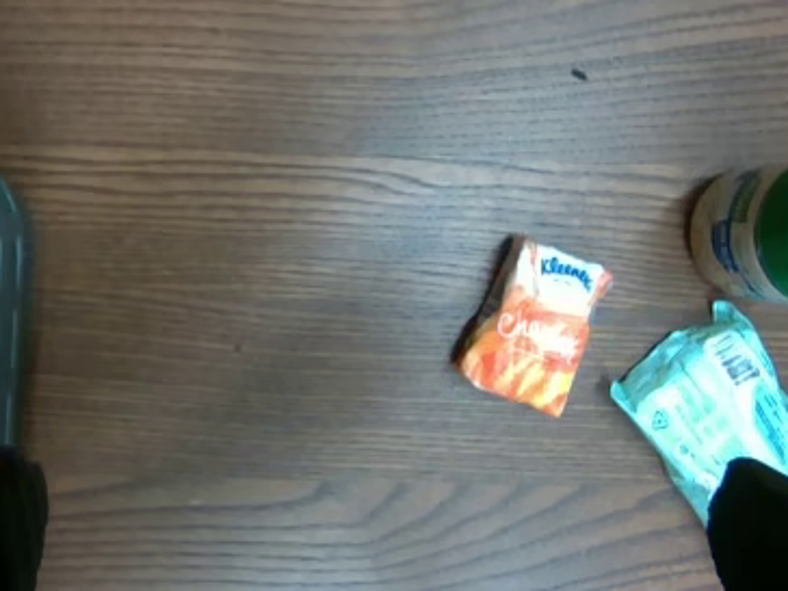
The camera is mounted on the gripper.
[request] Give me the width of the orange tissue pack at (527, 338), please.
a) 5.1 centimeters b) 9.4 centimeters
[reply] a)
